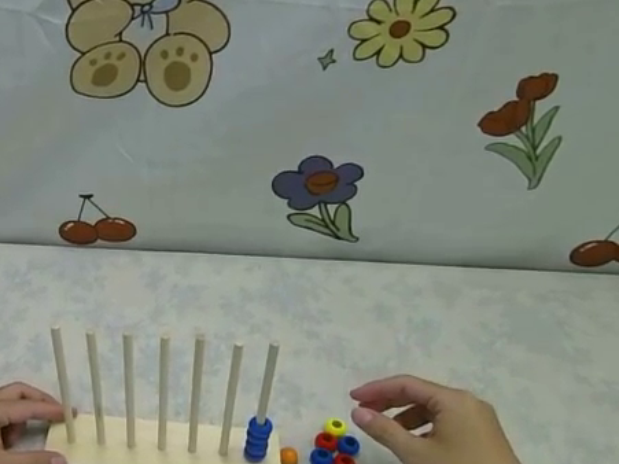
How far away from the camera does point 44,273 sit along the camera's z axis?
0.738m

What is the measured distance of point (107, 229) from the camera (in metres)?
0.768

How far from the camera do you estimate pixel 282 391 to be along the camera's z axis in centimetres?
65.0

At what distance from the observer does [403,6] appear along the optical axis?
0.606m

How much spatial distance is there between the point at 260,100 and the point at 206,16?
0.357ft

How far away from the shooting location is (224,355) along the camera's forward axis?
2.220 ft

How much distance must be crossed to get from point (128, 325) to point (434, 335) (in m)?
0.329

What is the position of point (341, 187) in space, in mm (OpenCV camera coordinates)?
(31, -55, 757)

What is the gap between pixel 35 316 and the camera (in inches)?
26.67

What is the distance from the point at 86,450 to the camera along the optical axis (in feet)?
1.774

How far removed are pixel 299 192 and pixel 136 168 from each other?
18.9cm

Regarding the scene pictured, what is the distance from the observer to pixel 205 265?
2.571ft

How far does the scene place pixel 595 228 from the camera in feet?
2.807

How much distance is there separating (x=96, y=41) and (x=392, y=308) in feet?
1.495

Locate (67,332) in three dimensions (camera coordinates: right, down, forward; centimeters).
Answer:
(-26.4, 12.5, 67.5)

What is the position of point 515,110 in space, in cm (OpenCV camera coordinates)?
(19.7, -13.5, 72.4)
